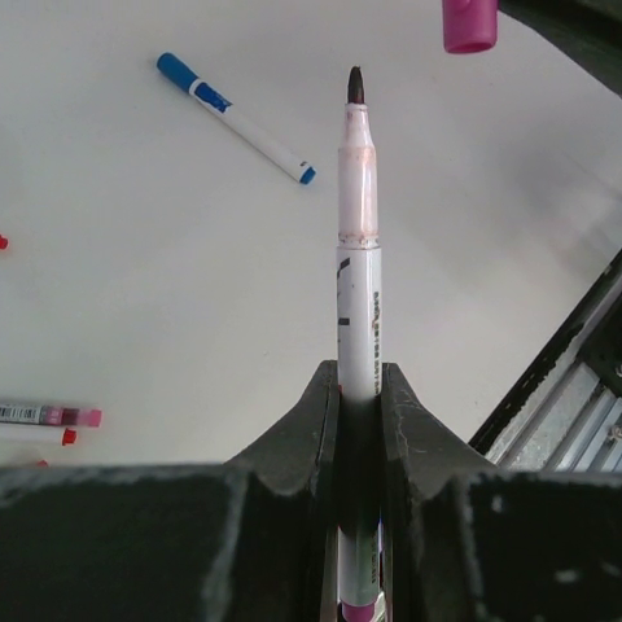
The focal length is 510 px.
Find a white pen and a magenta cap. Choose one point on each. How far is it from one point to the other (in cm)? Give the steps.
White pen: at (359, 253), depth ≈ 10.5 cm
Magenta cap: at (467, 39), depth ≈ 10.0 cm
Difference across the image ≈ 4.7 cm
Depth difference = 10.5 − 10.0 = 0.5 cm
Straight-line distance = √(difference across the image² + depth difference²) = √(4.7² + 0.5²) = 4.7 cm
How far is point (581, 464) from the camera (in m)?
0.389
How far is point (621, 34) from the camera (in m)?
0.112
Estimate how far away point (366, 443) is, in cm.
11.2
